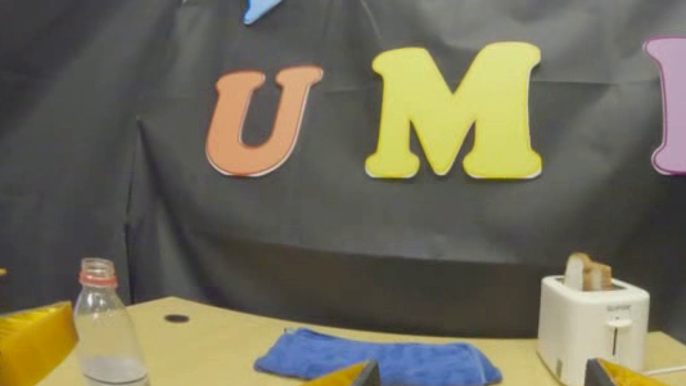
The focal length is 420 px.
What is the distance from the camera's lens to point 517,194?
687 mm

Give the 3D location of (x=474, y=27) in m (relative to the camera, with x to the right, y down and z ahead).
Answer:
(0.255, -0.399, 0.768)

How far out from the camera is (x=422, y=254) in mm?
759

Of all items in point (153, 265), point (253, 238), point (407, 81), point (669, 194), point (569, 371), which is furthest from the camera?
point (153, 265)

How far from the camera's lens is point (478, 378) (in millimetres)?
488

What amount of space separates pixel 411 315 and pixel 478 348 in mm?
155

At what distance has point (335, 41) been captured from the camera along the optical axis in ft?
3.082

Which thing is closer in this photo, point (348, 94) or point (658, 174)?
point (658, 174)

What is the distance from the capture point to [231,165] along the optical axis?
100.4cm

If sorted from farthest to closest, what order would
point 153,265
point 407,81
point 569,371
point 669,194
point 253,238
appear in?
point 153,265 → point 253,238 → point 407,81 → point 669,194 → point 569,371

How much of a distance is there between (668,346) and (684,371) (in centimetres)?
12.1

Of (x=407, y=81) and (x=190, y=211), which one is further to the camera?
(x=190, y=211)

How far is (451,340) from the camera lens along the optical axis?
0.713m

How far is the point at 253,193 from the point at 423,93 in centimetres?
46.2

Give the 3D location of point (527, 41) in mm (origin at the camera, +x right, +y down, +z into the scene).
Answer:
(348, -349, 705)

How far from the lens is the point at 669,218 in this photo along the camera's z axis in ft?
1.787

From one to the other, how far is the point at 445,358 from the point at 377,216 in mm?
344

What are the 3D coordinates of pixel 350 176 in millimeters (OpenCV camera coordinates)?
(14, -37, 850)

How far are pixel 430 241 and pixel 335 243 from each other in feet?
0.657

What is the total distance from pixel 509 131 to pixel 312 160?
42.2 cm

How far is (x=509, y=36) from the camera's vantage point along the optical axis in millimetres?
728

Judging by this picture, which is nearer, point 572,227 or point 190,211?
point 572,227

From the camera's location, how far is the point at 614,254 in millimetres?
597
